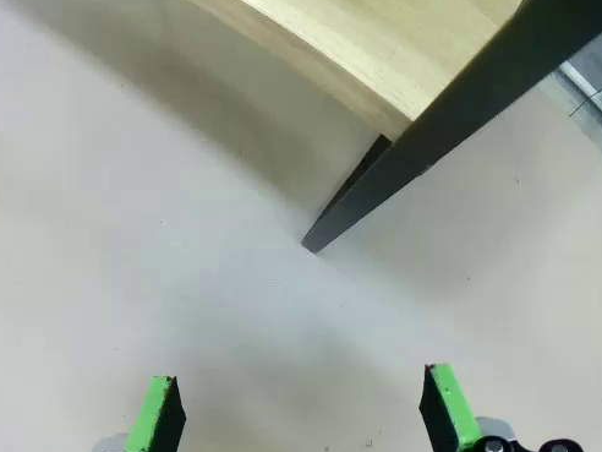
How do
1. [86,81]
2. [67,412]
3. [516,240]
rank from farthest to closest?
[516,240] → [86,81] → [67,412]

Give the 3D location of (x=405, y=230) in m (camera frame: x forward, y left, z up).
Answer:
(0.273, -0.066, -0.003)

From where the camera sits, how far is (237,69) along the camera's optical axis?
27.7cm

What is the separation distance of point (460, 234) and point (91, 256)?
233mm

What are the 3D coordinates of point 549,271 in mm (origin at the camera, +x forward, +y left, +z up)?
(288, -184, -30)

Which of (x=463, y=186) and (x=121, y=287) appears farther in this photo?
(x=463, y=186)

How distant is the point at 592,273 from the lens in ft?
0.972

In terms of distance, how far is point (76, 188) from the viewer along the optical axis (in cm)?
24.4

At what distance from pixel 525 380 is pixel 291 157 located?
221mm

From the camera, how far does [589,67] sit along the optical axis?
4.482ft

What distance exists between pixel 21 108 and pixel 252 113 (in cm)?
15.8

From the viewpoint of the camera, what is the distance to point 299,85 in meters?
0.282

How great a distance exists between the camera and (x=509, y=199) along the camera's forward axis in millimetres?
293

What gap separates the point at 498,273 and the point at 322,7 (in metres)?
0.232

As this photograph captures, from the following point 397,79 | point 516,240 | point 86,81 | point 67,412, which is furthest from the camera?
point 516,240

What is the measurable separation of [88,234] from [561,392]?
343 mm

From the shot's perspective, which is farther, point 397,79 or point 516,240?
point 516,240

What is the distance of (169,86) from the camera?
0.267 meters

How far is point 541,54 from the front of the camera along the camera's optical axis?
0.066 metres

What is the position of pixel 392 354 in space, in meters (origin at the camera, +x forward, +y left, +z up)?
(0.257, -0.056, -0.078)

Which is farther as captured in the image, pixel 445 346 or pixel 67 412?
pixel 445 346

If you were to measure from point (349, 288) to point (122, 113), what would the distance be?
0.179 m

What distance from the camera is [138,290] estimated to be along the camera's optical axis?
9.41 inches
